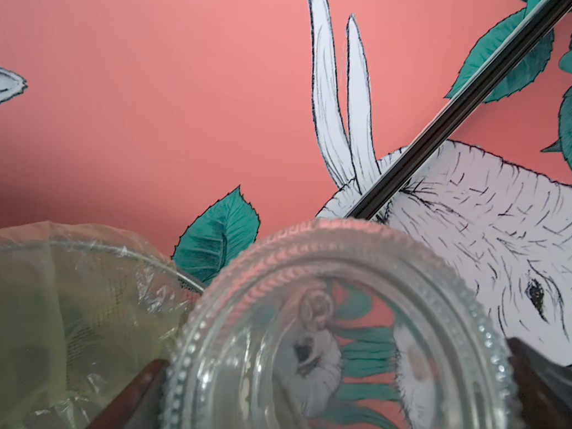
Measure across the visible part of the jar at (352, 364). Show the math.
True size ~ 7.1 cm
Edge pixels: (172, 364), (508, 364)
Apparent size = 508 - 172 = 336 px
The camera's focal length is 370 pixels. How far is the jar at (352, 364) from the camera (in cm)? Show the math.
Depth = focal length * true size / apparent size = 370 * 7.1 / 336 = 7.8 cm
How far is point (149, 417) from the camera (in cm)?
8.0
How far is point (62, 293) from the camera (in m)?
0.249
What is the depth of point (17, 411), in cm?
28.1
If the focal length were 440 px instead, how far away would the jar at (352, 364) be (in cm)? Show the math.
Depth = focal length * true size / apparent size = 440 * 7.1 / 336 = 9.3 cm
